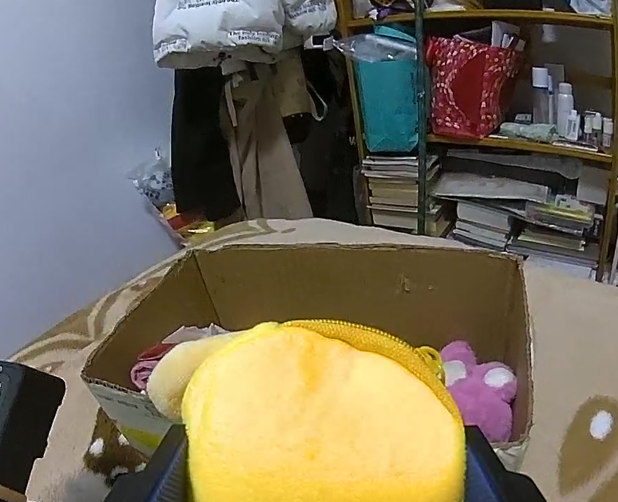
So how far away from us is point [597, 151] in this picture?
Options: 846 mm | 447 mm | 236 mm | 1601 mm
846 mm
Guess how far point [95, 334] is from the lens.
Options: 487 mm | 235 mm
487 mm
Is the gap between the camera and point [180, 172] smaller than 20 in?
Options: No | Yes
No
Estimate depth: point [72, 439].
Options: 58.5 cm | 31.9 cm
31.9 cm
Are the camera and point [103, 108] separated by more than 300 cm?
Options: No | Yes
No
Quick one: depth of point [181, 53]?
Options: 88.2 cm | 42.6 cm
88.2 cm
